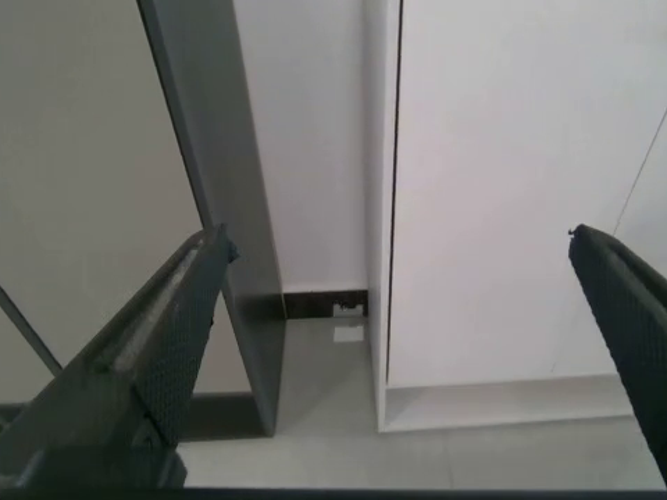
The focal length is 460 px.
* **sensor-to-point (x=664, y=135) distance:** 0.390 meters
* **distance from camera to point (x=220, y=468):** 0.695 meters
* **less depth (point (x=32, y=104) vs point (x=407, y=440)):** point (x=32, y=104)
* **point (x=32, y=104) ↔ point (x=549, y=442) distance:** 0.782 meters
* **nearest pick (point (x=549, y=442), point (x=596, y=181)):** point (x=596, y=181)
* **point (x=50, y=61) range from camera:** 0.346 meters
